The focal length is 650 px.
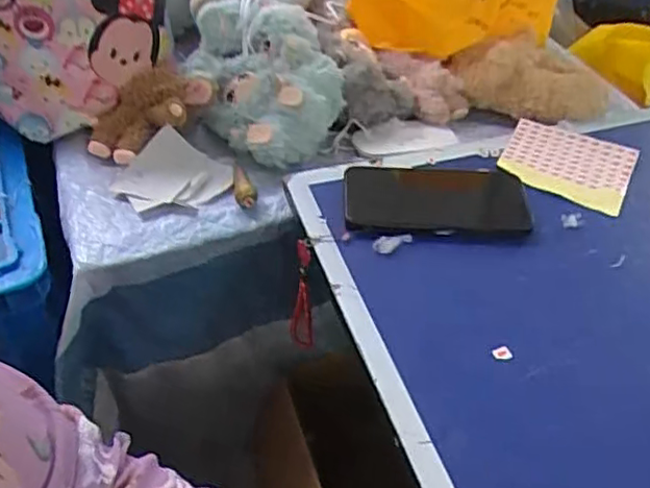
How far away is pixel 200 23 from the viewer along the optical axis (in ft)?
2.45

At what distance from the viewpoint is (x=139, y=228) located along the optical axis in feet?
1.91

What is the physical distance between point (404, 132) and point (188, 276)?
11.07 inches

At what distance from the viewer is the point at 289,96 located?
2.063 feet

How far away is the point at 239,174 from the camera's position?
2.076ft

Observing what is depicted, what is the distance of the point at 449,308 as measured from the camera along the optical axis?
510mm

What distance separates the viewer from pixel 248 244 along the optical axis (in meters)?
0.61

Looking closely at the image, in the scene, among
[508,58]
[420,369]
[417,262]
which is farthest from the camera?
[508,58]

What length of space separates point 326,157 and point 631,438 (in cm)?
37.5

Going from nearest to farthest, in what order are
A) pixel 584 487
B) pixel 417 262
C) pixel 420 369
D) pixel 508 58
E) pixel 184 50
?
pixel 584 487
pixel 420 369
pixel 417 262
pixel 508 58
pixel 184 50

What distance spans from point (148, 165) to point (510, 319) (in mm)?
365

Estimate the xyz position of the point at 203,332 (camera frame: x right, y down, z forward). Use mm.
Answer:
(-122, 88, 652)

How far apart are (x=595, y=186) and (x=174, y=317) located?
425 millimetres

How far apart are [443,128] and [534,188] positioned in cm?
14.2

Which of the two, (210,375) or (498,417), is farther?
(210,375)

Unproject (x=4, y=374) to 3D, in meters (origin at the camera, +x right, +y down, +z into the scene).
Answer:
(-0.175, 0.071, 0.354)

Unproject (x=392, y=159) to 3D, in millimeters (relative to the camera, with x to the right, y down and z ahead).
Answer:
(66, -84, 640)

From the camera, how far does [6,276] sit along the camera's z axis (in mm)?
544

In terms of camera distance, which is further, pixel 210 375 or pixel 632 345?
pixel 210 375

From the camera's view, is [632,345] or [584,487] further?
[632,345]

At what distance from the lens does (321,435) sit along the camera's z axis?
93.3cm

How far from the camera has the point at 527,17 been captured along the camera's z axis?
0.74 m

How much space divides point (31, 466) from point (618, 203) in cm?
53.5
